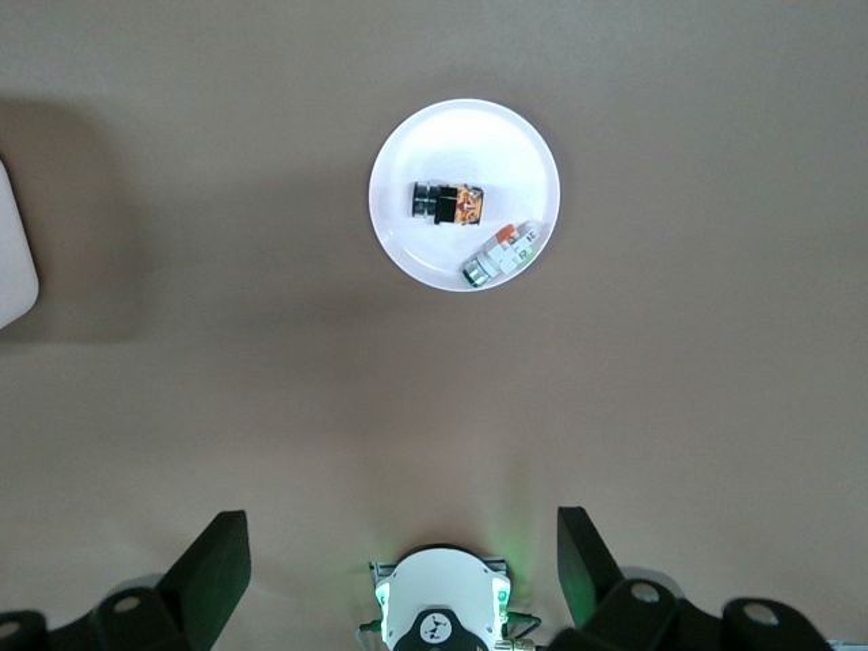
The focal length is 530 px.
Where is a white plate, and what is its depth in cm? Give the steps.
Position in the image: (459, 141)
Endpoints: (464, 99), (464, 290)
Size in the image = 290 - 99 = 191 px
True size ≈ 18.3 cm
Depth = focal length × true size / size in the image = 530 × 18.3 / 191 = 50.8 cm
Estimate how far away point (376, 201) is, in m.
0.517
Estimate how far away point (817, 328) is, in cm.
56.9
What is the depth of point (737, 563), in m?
0.704
